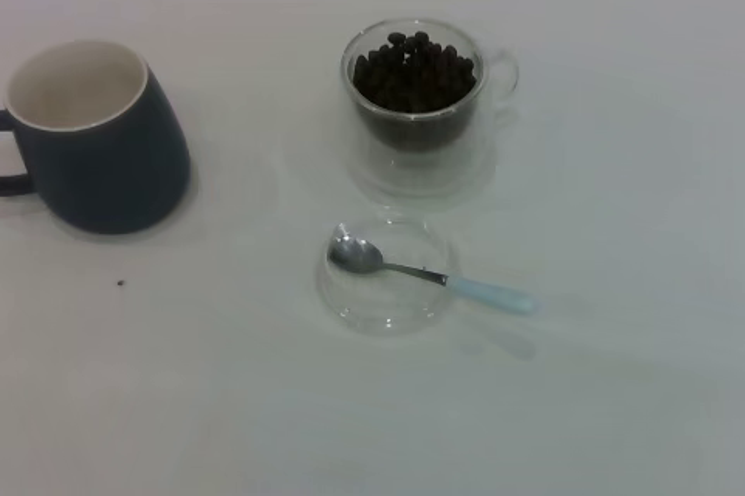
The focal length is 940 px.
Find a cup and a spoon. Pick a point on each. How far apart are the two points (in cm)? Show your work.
Cup: at (90, 120), depth ≈ 55.4 cm
Spoon: at (352, 254), depth ≈ 57.6 cm
Difference across the image ≈ 16.6 cm
Depth difference = 57.6 - 55.4 = 2.2 cm
Distance = sqrt(difference across the image^2 + depth difference^2) = sqrt(16.6^2 + 2.2^2) = 16.7 cm
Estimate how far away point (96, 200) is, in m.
0.548
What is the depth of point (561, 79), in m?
0.670
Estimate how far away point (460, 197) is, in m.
0.610
